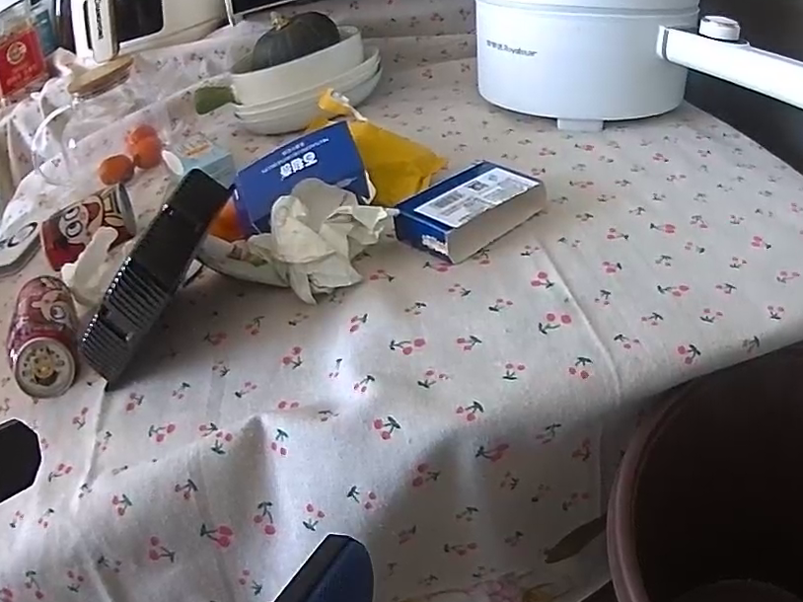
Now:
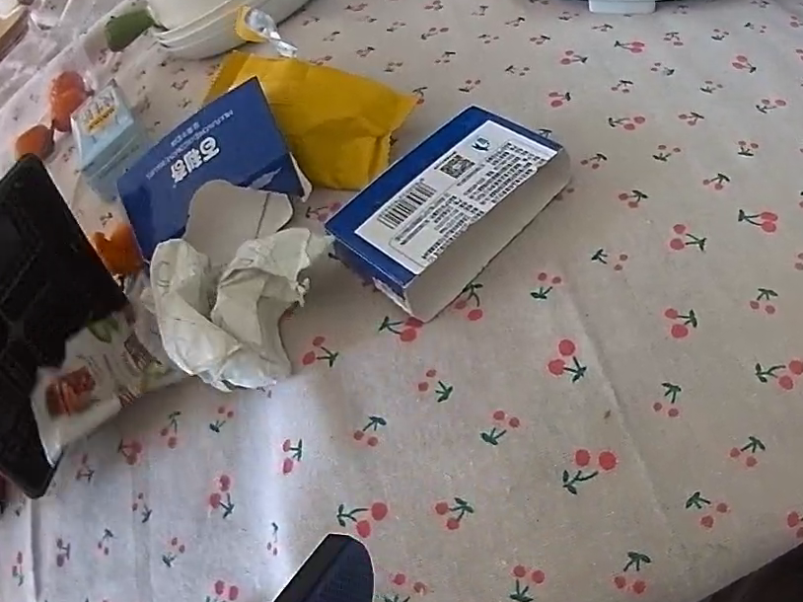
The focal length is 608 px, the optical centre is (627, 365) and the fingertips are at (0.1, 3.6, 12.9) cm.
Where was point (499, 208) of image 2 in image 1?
[505, 204]
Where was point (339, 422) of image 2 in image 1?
[395, 305]
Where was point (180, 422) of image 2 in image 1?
[262, 321]
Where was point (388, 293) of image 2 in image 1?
[431, 244]
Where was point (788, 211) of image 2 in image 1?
[683, 225]
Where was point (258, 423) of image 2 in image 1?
[329, 316]
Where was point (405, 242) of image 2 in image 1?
[447, 215]
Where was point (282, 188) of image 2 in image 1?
[356, 190]
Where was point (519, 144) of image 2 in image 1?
[516, 179]
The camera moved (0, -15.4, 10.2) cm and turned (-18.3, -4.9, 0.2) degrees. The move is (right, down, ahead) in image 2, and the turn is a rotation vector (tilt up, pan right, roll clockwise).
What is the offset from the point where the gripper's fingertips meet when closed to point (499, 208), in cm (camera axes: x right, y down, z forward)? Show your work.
Same point in image 1: (505, 204)
Lens distortion: small
With the camera's turn undone = (505, 204) rotated by (18.3, 4.9, -0.2) degrees = (543, -27)
Shift in y = -27 - 208 = -235 px
Pixels from centre = -27 - 365 = -392 px
Depth = (focal length * move down - pixels from centre * move ahead) / shift = (608 * (-15.4) - (-392) * 10.2) / (-235) = (-9363.2 - (-3998.4)) / (-235) = -5364.8 / (-235) = 22.8 cm
Right of the camera ≈ -5.0 cm
Down from the camera ≈ -6.1 cm
Offset = (right, down, depth) - fingertips = (-5.0, -6.1, 22.8) - (0.1, 3.6, 12.9) = (-5.1, -9.7, 9.9) cm
Between the fingers? no
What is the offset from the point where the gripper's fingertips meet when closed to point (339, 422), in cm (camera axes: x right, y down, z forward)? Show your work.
Same point in image 1: (395, 305)
Lens distortion: large, but it mostly cancels out here
With the camera's turn undone = (395, 305) rotated by (18.3, 4.9, -0.2) degrees = (435, 101)
Shift in y = 101 - 422 = -321 px
Pixels from centre = 101 - 365 = -264 px
Depth = (focal length * move down - pixels from centre * move ahead) / shift = (608 * (-15.4) - (-264) * 10.2) / (-321) = (-9363.2 - (-2692.8)) / (-321) = -6670.4 / (-321) = 20.8 cm
Right of the camera ≈ -10.7 cm
Down from the camera ≈ 2.1 cm
Offset = (right, down, depth) - fingertips = (-10.7, 2.1, 20.8) - (0.1, 3.6, 12.9) = (-10.8, -1.5, 7.9) cm
Between the fingers? no
